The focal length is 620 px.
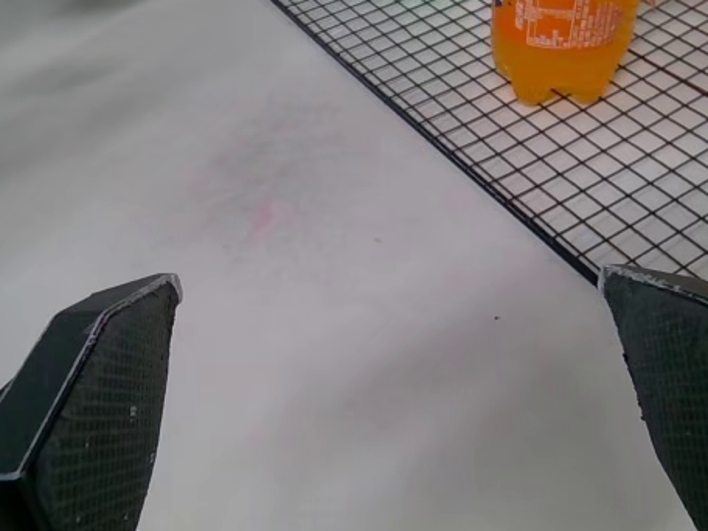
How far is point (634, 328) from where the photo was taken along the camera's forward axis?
0.309 ft

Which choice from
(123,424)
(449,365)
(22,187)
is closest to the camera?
(123,424)

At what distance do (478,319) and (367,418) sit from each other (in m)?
0.056

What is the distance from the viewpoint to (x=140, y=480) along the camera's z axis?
0.079 meters

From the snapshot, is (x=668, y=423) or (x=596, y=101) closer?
(x=668, y=423)

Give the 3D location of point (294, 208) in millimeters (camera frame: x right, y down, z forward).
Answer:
(-27, -25, 275)

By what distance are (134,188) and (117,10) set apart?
0.545 ft

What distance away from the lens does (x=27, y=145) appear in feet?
1.067

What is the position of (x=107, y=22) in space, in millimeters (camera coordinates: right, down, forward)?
(-157, -155, 384)

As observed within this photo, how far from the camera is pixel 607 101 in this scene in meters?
0.287

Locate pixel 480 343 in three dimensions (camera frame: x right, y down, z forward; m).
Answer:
(0.044, 0.028, 0.217)

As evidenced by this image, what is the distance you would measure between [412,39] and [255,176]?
12.2cm

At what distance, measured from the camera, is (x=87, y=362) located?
67 mm

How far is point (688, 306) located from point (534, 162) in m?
0.199

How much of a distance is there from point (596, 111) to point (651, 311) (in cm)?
22.1

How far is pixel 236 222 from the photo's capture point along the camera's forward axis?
0.274 meters

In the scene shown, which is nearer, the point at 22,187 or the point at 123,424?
the point at 123,424

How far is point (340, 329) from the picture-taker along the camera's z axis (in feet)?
0.755

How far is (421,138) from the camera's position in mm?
289

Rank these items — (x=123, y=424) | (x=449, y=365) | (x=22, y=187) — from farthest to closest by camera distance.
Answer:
(x=22, y=187) → (x=449, y=365) → (x=123, y=424)

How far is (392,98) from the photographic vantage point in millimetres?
304
